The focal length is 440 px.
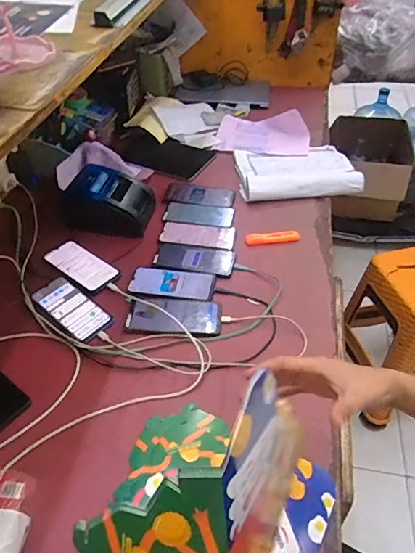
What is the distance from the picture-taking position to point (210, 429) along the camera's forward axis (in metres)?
0.654

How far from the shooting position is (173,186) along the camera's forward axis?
111.7 centimetres

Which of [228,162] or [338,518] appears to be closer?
[338,518]

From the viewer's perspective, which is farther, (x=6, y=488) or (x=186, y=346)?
(x=186, y=346)

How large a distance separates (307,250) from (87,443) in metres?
0.603

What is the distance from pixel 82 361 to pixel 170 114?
930 millimetres

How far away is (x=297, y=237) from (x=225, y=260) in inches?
7.25

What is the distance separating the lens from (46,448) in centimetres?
62.7

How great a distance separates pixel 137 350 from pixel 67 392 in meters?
0.128

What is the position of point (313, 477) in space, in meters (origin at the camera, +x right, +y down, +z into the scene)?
(0.145, 0.275, 0.603)

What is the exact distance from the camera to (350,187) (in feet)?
3.762

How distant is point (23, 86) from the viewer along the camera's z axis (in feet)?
1.732

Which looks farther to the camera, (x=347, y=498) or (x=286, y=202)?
(x=286, y=202)

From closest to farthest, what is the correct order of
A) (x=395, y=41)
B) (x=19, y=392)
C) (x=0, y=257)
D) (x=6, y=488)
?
(x=6, y=488)
(x=19, y=392)
(x=0, y=257)
(x=395, y=41)

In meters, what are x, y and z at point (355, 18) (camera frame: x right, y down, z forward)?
(0.534, -0.928, 1.585)

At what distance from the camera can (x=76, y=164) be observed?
113.3 centimetres

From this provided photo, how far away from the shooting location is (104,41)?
661 mm

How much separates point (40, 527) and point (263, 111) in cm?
137.2

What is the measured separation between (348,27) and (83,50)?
1335mm

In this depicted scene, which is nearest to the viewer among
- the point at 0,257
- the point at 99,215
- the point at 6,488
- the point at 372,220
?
the point at 6,488

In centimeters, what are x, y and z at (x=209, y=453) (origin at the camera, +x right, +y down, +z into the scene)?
(0.3, 24.9, 62.1)

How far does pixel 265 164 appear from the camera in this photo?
123.6cm

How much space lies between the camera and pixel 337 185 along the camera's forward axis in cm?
114.6
